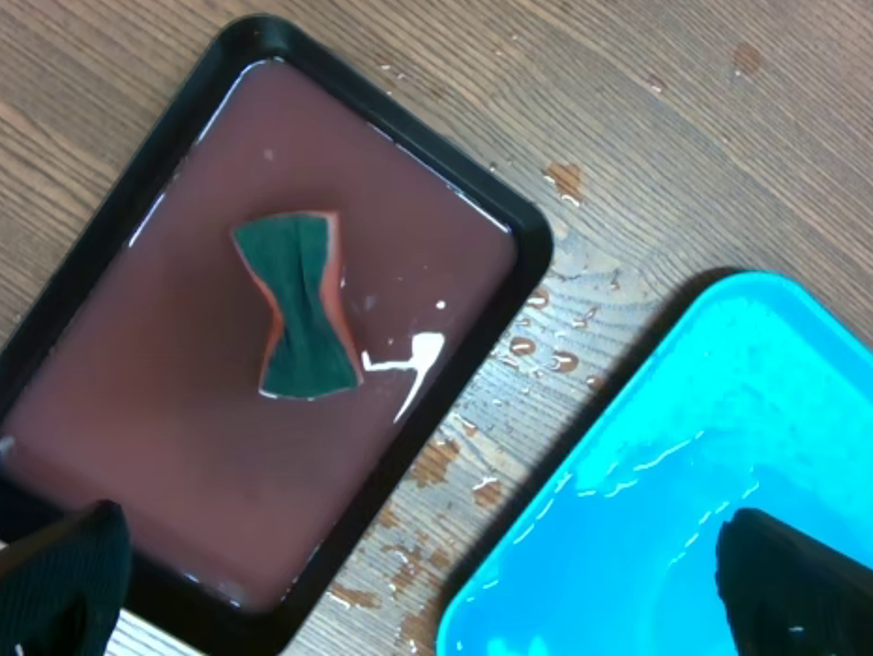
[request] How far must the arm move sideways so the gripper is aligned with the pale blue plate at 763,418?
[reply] right 20.5cm
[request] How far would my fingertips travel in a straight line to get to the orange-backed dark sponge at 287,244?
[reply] about 21.8cm
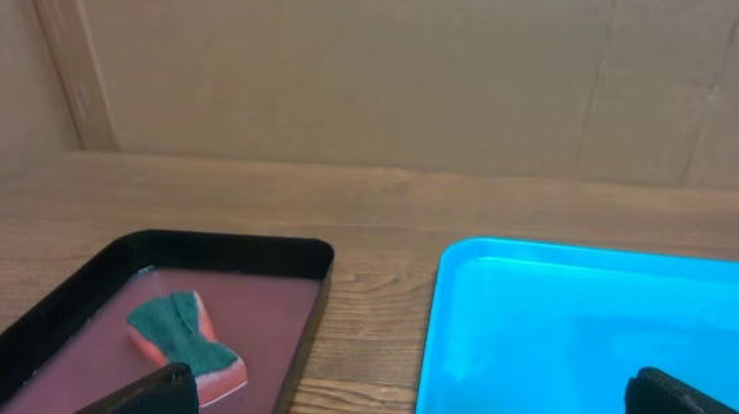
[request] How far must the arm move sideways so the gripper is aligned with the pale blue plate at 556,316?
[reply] right 11.8cm
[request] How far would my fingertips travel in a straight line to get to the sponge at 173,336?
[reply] about 25.9cm
